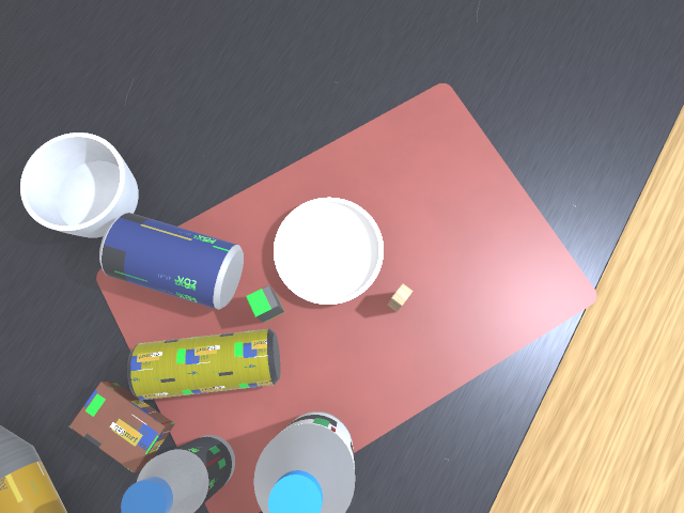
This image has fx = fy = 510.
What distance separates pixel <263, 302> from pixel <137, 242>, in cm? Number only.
13.0
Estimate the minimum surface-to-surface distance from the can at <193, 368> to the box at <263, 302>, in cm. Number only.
1.0
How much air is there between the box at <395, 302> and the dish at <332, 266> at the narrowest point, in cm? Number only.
2.4
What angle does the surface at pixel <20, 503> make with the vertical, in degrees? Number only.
56
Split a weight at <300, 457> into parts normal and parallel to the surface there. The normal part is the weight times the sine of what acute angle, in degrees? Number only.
27
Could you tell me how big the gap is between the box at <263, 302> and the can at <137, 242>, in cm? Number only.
2.3
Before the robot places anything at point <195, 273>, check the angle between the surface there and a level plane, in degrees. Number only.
16
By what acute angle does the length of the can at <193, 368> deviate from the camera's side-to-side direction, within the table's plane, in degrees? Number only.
6
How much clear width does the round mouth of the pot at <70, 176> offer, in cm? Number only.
9.4
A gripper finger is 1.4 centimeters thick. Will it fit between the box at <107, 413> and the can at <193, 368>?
nope
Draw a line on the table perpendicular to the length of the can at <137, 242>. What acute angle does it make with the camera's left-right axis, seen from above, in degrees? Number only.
71
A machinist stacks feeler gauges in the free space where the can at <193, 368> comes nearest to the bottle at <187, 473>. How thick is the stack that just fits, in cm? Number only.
4.0
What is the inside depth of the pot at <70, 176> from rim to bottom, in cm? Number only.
4.7
